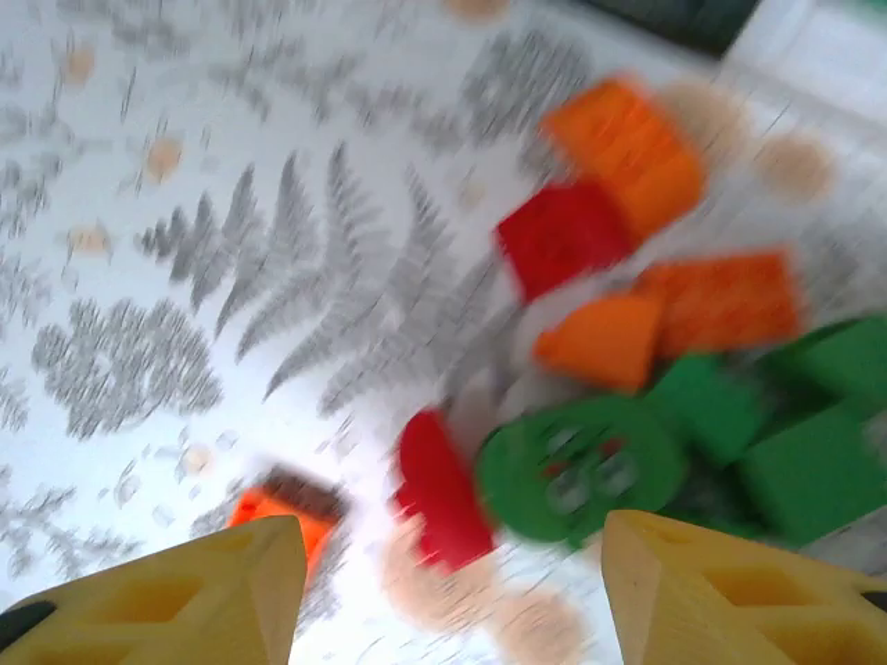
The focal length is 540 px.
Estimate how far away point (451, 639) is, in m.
0.186
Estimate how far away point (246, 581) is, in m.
0.069
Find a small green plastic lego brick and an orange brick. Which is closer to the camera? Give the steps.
Small green plastic lego brick: pixel (814, 477), depth ≈ 16.1 cm
Orange brick: pixel (624, 144), depth ≈ 19.2 cm
Compare the depths: 16.1 < 19.2
Closer to the camera: small green plastic lego brick
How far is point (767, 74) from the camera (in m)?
0.184
